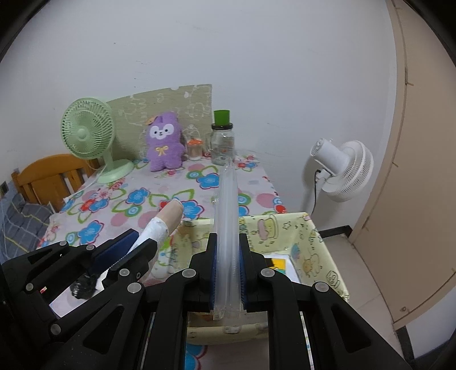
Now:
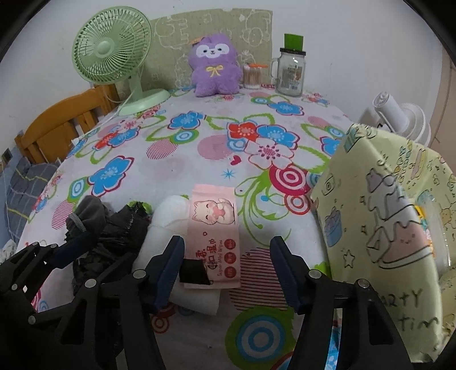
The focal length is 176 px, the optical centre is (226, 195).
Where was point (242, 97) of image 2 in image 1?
[182, 172]
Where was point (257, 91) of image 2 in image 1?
[196, 163]
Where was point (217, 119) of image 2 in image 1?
[155, 196]
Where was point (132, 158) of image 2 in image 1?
[102, 224]
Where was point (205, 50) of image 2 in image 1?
[156, 132]
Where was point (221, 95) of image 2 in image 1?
[168, 170]
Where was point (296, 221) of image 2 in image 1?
hidden
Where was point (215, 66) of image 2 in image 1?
[162, 146]
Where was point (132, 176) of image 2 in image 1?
[102, 236]
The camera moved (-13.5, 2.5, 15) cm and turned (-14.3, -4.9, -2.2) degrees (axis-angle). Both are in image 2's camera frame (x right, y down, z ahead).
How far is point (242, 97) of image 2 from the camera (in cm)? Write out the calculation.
In image 1: (182, 172)
Lens distortion: too large to triangulate
Estimated depth ≈ 38.9 cm
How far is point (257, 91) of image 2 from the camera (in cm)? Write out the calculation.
In image 1: (196, 163)
Lens distortion: too large to triangulate
Estimated depth ≈ 42.5 cm
